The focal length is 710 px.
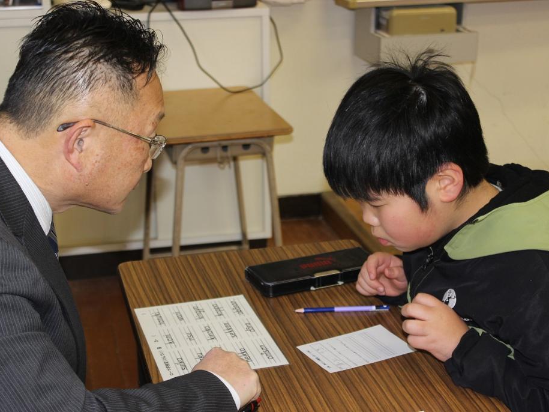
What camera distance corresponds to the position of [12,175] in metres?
1.10

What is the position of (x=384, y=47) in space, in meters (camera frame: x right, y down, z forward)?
(0.47, -0.67, 3.03)

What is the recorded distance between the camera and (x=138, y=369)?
165cm

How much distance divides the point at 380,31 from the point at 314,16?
0.34 meters

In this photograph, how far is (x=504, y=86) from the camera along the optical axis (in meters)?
3.52

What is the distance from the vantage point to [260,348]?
1239 millimetres

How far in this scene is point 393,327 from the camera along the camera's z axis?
133 centimetres

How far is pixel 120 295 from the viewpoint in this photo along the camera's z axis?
3021mm

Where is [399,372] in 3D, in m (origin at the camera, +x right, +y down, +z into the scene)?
(0.21, 0.27, 1.17)

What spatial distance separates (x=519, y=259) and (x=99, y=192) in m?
0.71

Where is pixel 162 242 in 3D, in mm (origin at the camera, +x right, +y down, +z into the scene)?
(-491, 159, 3116)

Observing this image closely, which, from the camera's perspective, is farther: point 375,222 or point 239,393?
point 375,222

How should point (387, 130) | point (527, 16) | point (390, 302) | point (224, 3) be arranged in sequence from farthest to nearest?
point (527, 16)
point (224, 3)
point (390, 302)
point (387, 130)

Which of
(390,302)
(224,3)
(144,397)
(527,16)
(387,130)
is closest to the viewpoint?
(144,397)

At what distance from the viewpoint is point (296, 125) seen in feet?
11.4

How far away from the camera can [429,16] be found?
3045mm

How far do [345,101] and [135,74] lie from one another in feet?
1.19

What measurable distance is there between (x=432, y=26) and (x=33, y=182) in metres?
2.32

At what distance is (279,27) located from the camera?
10.8 feet

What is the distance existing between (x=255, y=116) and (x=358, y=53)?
37.1 inches

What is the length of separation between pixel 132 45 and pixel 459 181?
590mm

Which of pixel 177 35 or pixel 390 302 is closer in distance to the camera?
pixel 390 302

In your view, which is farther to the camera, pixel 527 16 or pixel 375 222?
pixel 527 16
